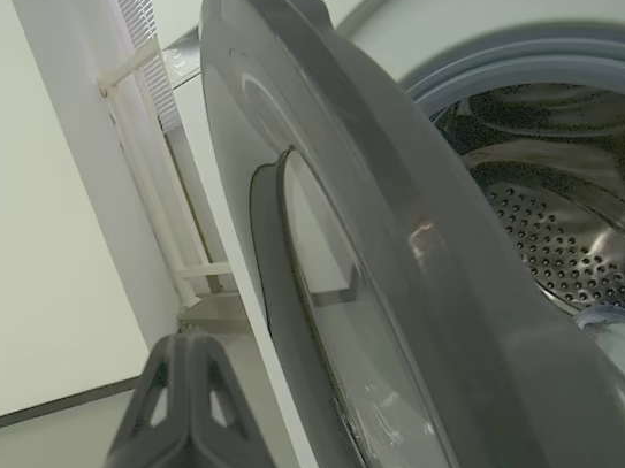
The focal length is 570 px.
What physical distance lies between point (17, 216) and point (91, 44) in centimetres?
66.0

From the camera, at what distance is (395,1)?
37.6 cm

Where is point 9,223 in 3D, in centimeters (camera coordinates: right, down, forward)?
(-93.6, -3.6, 160.8)

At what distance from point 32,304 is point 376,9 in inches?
62.95

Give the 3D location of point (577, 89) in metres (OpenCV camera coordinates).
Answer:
(0.140, -0.078, 0.350)

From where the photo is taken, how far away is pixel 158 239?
1880mm

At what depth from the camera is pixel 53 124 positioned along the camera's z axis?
1.562 meters

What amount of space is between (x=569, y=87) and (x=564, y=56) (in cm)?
2.3

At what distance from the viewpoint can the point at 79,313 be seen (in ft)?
5.381

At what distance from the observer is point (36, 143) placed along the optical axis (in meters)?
1.571

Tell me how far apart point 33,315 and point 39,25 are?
0.908 metres

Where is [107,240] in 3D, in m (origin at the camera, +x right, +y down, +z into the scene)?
(-0.620, 0.021, 1.645)

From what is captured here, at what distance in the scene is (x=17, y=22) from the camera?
1520mm

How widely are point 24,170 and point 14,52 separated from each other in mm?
354

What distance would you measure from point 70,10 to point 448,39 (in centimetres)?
176.7

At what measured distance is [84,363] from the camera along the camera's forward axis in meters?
1.642

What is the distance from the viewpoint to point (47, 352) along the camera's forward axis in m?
1.656

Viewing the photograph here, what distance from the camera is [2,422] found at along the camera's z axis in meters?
1.656
